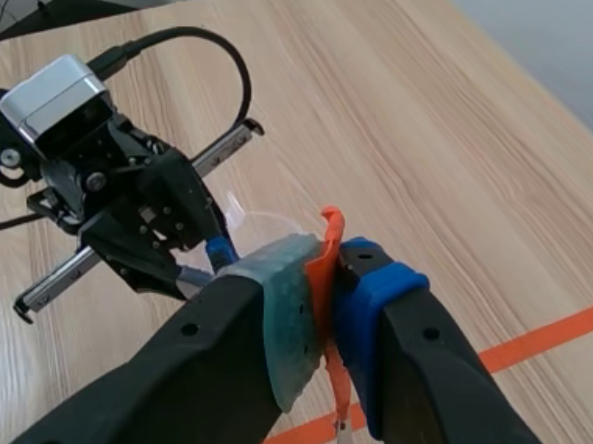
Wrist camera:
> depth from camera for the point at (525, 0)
39.8 in
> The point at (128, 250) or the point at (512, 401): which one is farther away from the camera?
The point at (512, 401)
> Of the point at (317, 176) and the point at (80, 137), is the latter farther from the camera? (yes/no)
No
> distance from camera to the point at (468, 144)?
24.5 in
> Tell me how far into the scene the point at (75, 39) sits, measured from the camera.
33.5 in
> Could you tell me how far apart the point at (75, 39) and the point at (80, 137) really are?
23.4 in
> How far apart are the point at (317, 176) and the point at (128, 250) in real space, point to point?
12.0 in
